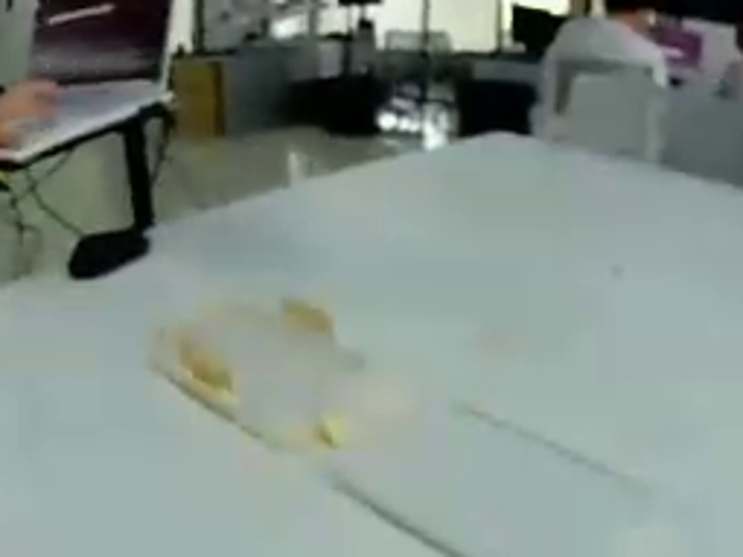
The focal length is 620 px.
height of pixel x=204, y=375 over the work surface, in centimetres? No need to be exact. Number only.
2
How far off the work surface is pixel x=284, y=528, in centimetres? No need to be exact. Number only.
0
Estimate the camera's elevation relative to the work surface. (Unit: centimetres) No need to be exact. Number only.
24
